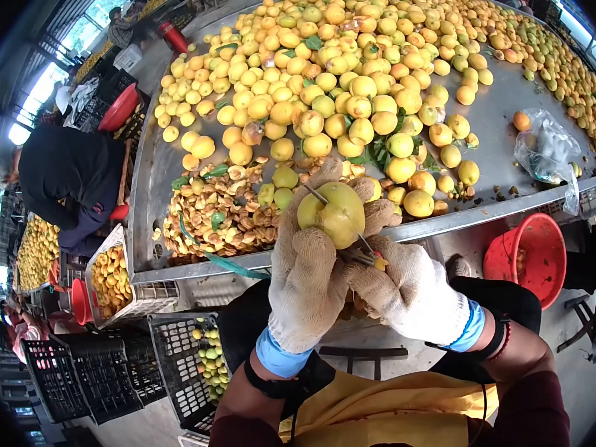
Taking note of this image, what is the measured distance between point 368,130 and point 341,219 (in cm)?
26.8

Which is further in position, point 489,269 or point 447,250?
point 447,250

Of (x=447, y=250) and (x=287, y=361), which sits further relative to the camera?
(x=447, y=250)

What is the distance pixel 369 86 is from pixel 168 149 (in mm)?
592

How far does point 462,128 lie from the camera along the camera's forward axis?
1.137ft

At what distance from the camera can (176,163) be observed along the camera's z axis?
1.878 feet

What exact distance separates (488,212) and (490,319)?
217mm

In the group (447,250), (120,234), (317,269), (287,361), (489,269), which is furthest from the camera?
(120,234)

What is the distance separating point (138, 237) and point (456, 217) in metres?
0.75

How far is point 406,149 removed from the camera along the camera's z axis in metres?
0.34

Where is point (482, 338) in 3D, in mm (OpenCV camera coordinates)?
(188, 117, 154)

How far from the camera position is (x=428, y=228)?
0.32m

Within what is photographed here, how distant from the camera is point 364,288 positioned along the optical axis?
0.571 feet

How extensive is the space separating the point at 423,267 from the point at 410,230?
6.64 inches

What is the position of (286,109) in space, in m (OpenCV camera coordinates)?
(-0.023, -0.219, 0.404)

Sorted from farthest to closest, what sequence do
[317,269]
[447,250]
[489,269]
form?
[447,250]
[489,269]
[317,269]

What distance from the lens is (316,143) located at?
0.41 meters

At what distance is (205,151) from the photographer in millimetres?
505

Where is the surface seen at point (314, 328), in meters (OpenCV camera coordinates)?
(0.013, 0.088, 0.177)

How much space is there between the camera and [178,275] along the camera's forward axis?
42.4 centimetres

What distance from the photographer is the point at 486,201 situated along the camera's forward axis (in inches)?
13.37

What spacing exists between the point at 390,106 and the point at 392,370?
84.0 cm

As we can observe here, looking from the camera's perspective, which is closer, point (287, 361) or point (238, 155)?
point (287, 361)
